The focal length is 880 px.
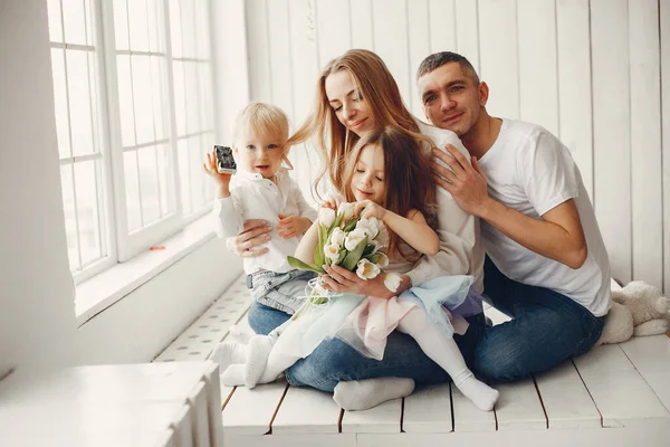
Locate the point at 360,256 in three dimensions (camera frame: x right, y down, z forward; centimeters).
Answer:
(8, 10, 264)

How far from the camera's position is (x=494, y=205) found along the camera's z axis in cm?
281

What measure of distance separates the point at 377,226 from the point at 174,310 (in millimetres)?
1544

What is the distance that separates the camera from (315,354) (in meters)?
2.79

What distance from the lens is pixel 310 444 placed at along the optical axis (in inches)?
102

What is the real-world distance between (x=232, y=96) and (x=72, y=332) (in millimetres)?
3076

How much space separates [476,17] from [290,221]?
249 cm

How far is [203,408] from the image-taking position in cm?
210

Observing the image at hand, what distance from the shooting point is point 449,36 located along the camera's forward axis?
527 cm

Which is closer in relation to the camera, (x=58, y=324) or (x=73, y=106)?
(x=58, y=324)

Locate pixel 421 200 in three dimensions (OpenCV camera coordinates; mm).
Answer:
(279, -74, 2842)

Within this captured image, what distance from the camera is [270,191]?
11.0ft

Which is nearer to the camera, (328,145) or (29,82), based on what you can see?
(29,82)

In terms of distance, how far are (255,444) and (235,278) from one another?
101 inches

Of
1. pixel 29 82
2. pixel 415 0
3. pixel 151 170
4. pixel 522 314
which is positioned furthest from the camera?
pixel 415 0

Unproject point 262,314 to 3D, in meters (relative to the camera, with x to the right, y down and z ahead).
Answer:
(-0.27, 0.34, 3.30)

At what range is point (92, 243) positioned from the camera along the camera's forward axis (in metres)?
3.51

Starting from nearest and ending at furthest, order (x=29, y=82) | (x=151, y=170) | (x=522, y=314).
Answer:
(x=29, y=82)
(x=522, y=314)
(x=151, y=170)

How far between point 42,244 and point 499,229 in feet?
4.62

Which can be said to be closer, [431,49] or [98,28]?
[98,28]

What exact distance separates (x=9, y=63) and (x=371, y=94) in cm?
114

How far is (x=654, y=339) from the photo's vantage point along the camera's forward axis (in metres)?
3.22

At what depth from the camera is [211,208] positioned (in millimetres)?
5281
